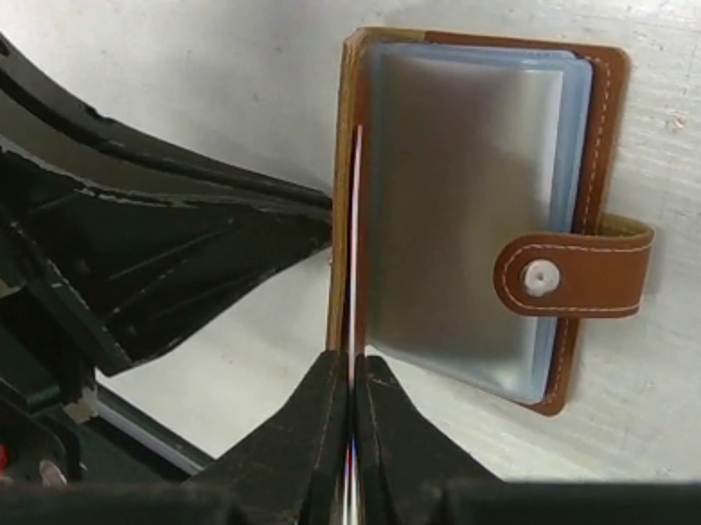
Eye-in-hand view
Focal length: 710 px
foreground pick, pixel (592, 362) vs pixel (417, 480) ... pixel (417, 480)
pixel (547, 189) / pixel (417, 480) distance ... 4 inches
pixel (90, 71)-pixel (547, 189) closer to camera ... pixel (547, 189)
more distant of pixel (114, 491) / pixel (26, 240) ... pixel (26, 240)
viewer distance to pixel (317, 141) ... 9 inches
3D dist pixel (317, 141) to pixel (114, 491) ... 8 inches
